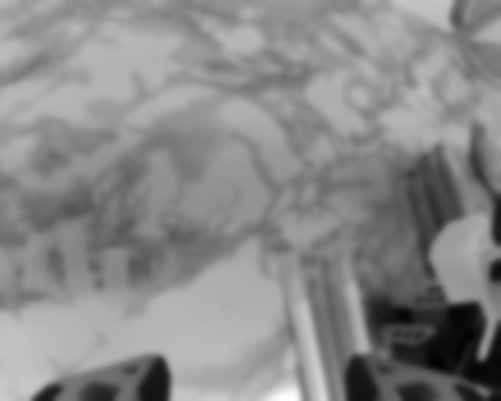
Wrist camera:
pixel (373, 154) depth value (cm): 29
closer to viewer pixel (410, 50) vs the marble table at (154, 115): marble table at (154, 115)
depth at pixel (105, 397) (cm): 7
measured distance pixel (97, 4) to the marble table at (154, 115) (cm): 14
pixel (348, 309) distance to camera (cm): 22
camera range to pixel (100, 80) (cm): 20
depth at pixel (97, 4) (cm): 22
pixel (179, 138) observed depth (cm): 22
